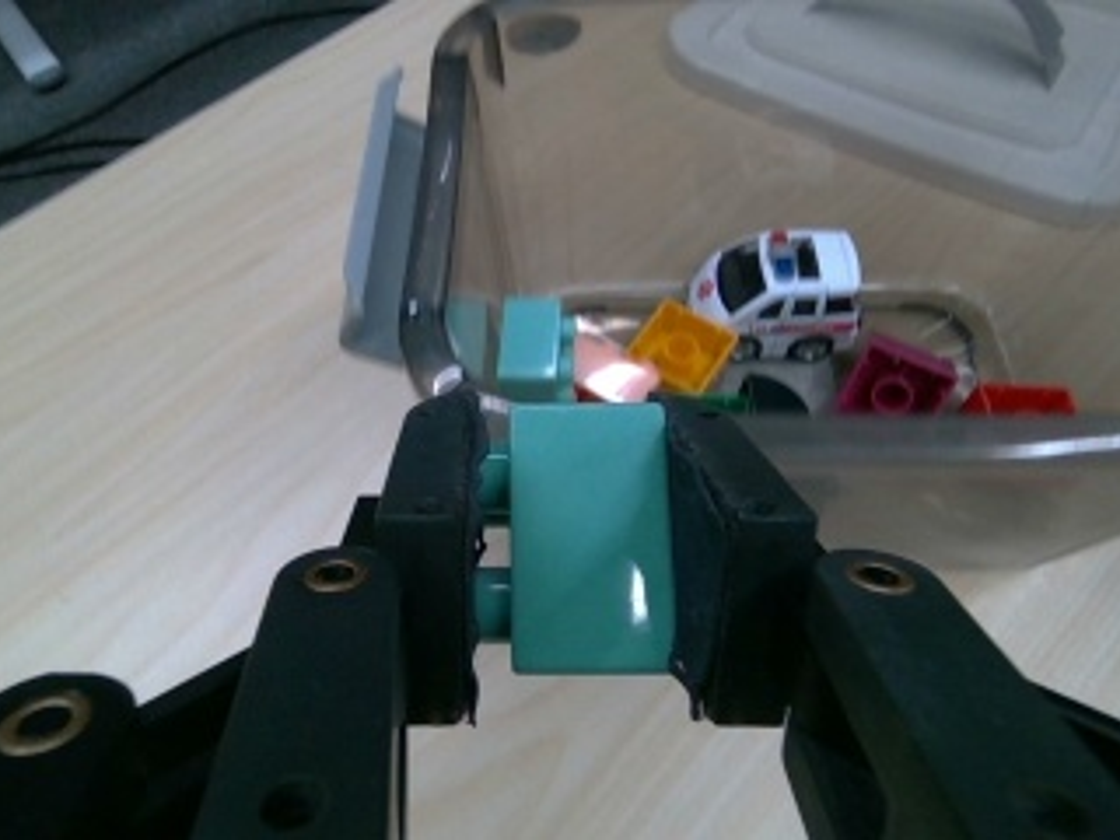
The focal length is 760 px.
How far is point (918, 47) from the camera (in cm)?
38.7
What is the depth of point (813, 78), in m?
0.368
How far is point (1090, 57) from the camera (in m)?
0.371
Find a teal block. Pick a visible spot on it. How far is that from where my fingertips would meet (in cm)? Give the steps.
Where the fingertips would meet: pixel (561, 471), depth: about 11.4 cm
Teal block: pixel (586, 470), depth: about 9.7 cm
Forward = object depth - fingertip depth = 9.7 - 11.4 = -1.7 cm
Right of the fingertips: about 0.2 cm
Down from the fingertips: about -0.1 cm
Total distance = sqrt(forward^2 + right^2 + down^2) = sqrt((-1.7)^2 + 0.2^2 + (-0.1)^2) = 1.7 cm
